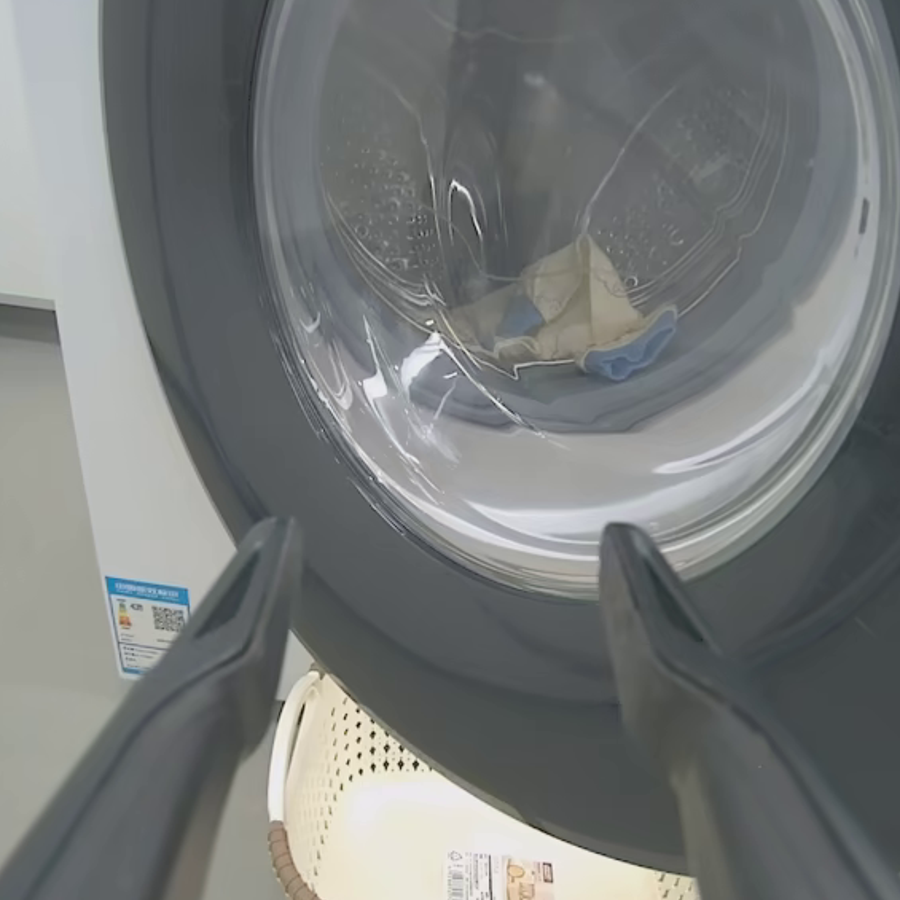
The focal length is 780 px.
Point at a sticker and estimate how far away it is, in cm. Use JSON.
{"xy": [499, 886], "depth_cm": 54.3}
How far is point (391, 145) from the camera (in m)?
0.448
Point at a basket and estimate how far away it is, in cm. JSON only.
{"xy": [371, 819], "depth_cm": 58.0}
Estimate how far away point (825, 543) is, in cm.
22.9
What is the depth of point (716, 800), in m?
0.067
